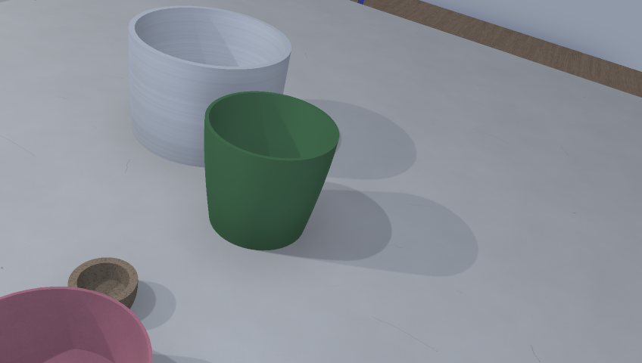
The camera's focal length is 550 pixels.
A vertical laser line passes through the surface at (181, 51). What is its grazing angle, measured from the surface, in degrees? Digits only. 1
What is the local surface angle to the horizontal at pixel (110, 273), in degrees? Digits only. 84
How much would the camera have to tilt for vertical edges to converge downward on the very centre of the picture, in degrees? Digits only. 56
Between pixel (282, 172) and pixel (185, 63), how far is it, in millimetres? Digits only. 117
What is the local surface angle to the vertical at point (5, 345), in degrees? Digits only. 10
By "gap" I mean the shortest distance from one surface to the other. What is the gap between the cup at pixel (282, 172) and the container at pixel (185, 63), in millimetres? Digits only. 19
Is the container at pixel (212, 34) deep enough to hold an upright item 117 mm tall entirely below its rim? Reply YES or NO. NO
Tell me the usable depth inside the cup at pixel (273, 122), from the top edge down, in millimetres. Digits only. 69
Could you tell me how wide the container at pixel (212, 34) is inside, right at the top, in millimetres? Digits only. 114
